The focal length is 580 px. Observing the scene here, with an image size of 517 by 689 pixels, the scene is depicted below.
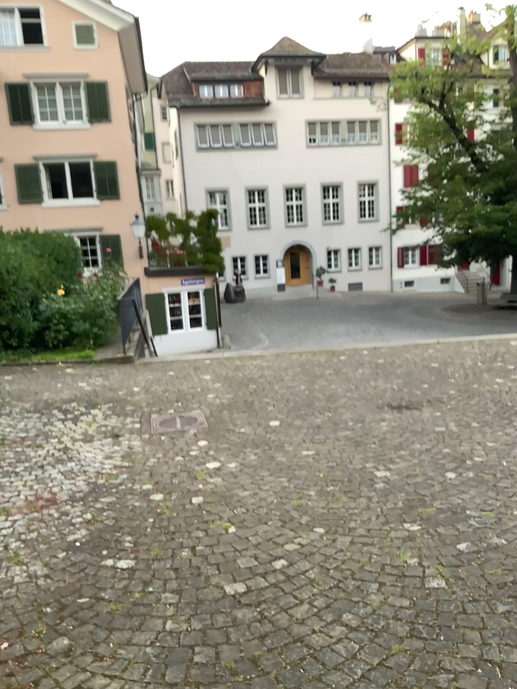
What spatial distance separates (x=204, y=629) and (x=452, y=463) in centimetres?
251

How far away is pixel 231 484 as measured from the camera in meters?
4.23

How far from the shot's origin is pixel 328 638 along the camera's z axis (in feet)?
7.95

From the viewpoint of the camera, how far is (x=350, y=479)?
418 centimetres

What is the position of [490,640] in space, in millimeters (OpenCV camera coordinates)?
(926, 1198, 2324)

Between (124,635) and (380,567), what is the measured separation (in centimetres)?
127

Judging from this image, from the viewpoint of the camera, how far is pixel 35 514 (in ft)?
12.6

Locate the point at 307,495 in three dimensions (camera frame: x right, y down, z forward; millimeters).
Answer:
(322, 1037, 3926)

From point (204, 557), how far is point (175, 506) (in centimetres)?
79

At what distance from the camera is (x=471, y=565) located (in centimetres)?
290

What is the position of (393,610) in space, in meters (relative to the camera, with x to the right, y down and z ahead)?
(0.59, 1.19, 2.56)

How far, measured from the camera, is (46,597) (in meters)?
2.83

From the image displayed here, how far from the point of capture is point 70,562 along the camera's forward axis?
316 cm

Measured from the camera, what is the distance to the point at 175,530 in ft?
11.5

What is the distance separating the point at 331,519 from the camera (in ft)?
11.6
